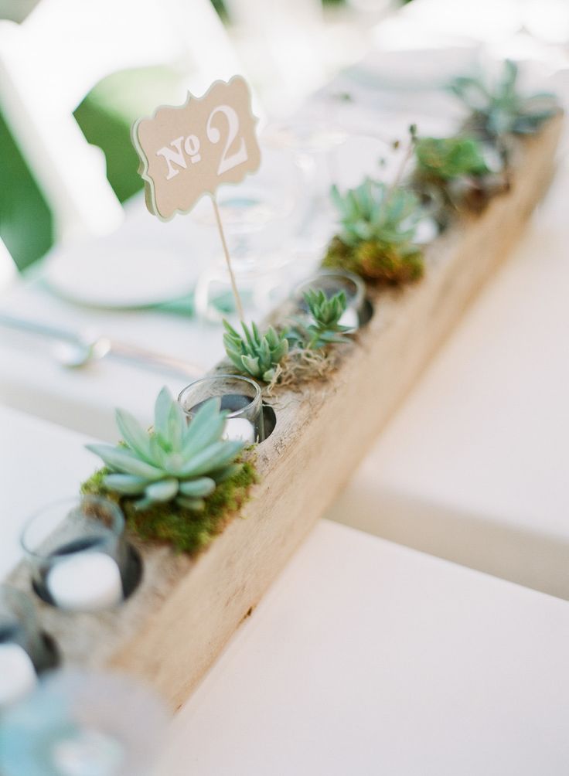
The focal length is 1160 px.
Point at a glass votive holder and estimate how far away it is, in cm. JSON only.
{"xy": [80, 555], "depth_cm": 59.2}
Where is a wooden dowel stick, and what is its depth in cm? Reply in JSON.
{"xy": [228, 261], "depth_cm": 71.6}
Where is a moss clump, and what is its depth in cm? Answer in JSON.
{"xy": [180, 517], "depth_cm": 61.7}
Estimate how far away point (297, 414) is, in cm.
69.3
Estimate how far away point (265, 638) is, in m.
0.667
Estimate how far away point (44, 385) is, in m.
0.826
